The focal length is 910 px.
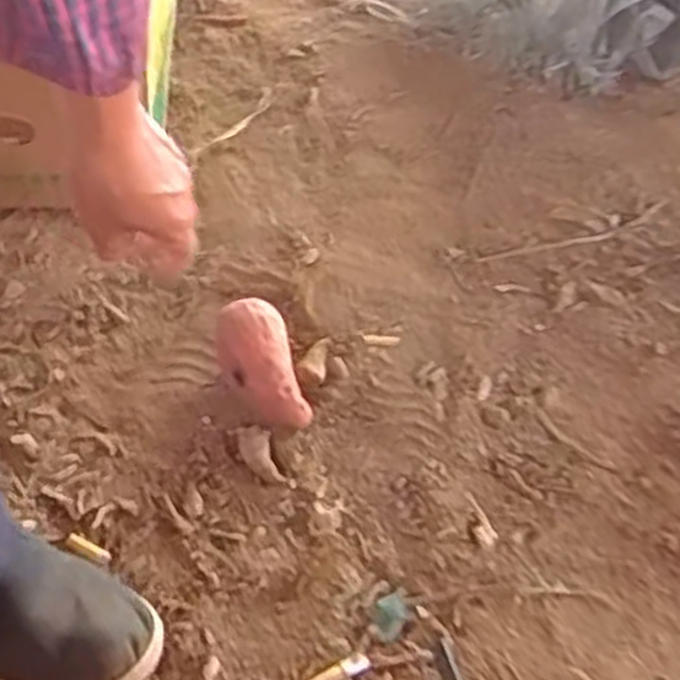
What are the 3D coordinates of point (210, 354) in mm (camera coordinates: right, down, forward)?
(-113, 12, 793)

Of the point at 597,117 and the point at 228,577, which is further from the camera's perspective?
the point at 597,117

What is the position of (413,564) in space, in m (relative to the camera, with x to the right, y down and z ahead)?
(0.052, 0.162, 0.678)

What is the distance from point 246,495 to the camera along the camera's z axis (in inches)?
27.78

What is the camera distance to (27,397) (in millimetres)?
745

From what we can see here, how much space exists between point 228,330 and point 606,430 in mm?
323

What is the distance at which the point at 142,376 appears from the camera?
0.780m

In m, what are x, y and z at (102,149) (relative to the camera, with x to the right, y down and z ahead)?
(-0.126, -0.101, 0.472)

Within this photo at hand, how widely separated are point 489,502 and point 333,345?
187mm

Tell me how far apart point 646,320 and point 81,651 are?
1.860 ft

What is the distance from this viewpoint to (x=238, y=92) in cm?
101.6

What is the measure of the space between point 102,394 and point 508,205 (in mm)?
446

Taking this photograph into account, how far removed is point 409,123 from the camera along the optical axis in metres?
0.992

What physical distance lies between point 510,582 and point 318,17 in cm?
75.3

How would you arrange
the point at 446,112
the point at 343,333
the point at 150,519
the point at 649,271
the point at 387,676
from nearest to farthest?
the point at 387,676
the point at 150,519
the point at 343,333
the point at 649,271
the point at 446,112

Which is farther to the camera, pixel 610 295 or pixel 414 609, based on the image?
pixel 610 295

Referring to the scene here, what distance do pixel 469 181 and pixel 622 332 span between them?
0.231 meters

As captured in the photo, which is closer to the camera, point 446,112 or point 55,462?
point 55,462

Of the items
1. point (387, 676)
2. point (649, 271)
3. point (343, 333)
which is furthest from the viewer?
point (649, 271)

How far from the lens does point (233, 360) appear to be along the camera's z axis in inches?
29.03

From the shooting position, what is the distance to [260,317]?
2.462ft

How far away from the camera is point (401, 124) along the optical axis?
3.243 ft

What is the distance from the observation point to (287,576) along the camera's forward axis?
0.667m
